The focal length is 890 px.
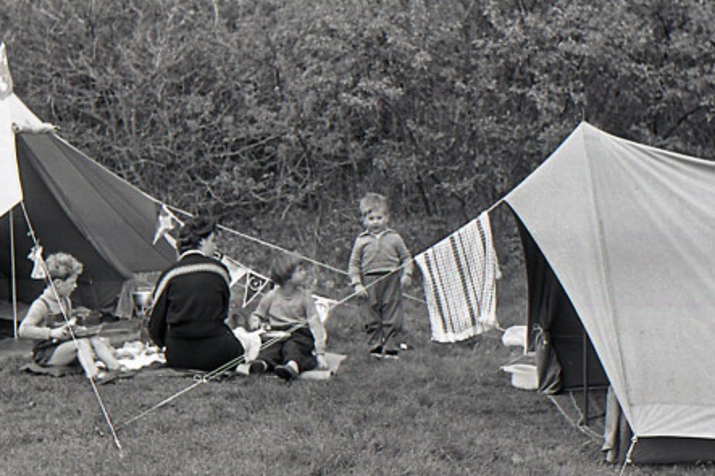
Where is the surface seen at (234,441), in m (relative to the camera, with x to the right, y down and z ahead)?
(-0.58, 0.96, 4.13)

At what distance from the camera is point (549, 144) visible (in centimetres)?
901

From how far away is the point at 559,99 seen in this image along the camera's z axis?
9064 mm

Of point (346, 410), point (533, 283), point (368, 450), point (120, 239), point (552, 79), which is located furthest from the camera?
point (552, 79)

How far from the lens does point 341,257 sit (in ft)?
31.5

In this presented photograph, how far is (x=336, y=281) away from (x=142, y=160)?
2.66 m

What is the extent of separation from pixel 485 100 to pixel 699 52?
2.16 meters

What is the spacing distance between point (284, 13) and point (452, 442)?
6980mm

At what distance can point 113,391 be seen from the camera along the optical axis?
509 centimetres

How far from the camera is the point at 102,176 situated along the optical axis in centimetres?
747

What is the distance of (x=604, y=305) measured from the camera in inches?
166

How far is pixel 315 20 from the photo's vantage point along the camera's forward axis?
31.7 ft

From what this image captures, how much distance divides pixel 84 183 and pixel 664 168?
4846 mm

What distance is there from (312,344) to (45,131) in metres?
2.82

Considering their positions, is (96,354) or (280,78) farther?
(280,78)

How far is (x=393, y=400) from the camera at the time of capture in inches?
194

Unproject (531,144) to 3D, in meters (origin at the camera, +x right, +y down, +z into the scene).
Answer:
(1.78, -0.96, 9.12)

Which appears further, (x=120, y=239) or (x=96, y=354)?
(x=120, y=239)

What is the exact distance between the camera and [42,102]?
987 cm

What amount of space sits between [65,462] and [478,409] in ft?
7.26

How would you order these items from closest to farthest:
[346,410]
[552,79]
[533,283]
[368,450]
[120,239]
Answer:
[368,450] < [346,410] < [533,283] < [120,239] < [552,79]

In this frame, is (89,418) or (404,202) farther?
(404,202)

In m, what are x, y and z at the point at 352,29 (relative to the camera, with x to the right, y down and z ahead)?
(-0.05, -2.17, 9.32)
